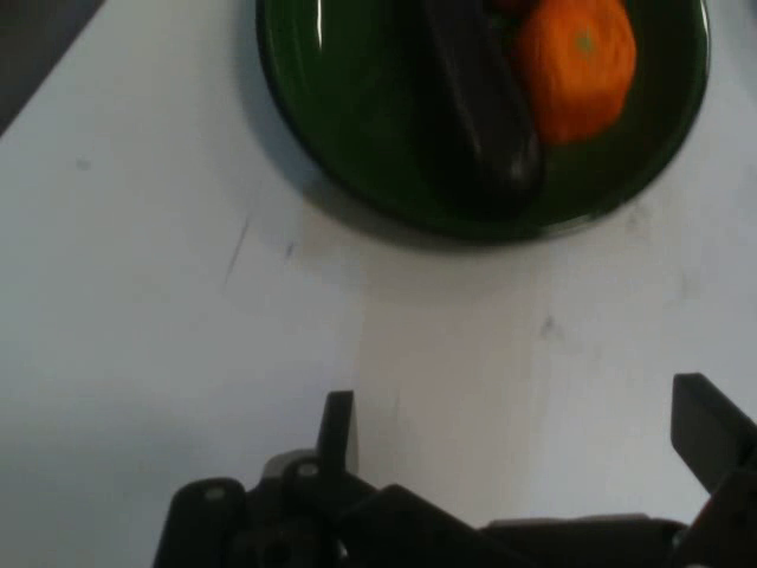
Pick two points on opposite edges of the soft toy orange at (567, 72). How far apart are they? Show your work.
Actual size ≈ 5.3 cm
Edge pixels: (519, 72), (634, 72)
Size in pixels = 634 - 519 = 115 px
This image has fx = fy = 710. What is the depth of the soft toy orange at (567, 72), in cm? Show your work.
Distance from the camera = focal length * actual size / size in pixels = 710 * 5.3 / 115 = 32.7 cm
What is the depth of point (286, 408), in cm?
32.6
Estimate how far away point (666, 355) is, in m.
0.346
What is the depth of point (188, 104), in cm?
35.3
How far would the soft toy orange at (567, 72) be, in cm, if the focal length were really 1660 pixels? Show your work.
Distance from the camera = focal length * actual size / size in pixels = 1660 * 5.3 / 115 = 76.5 cm
